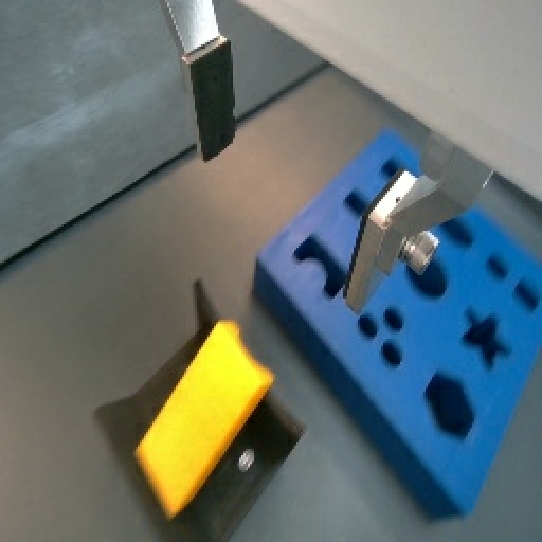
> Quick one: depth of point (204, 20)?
12.8 cm
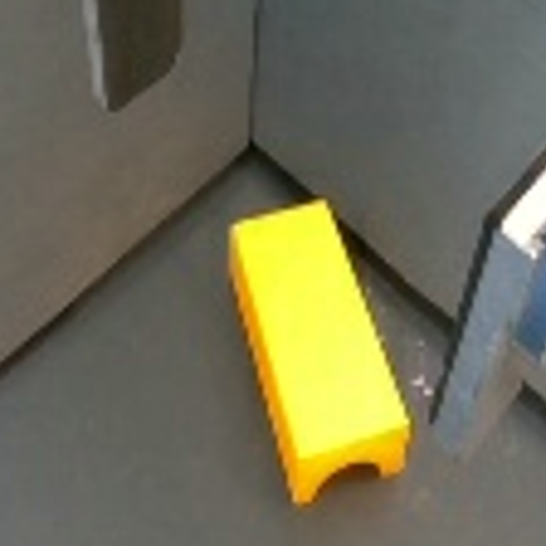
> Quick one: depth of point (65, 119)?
35.7 cm
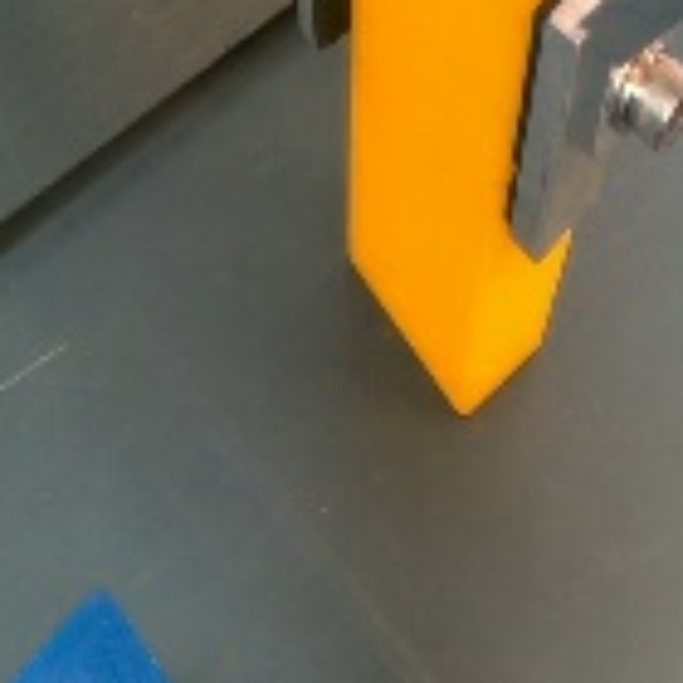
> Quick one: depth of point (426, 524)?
17.4 cm
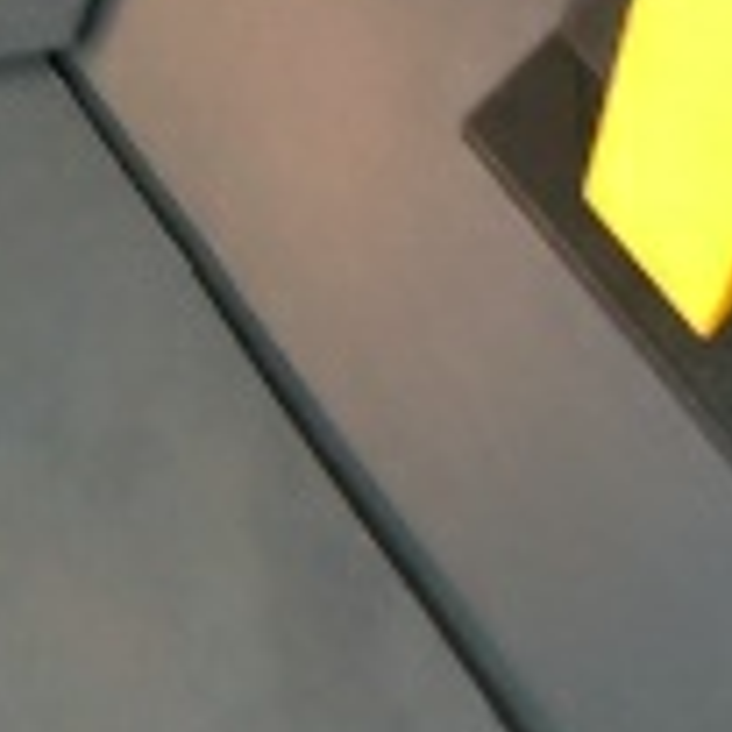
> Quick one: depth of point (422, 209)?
37.7 cm
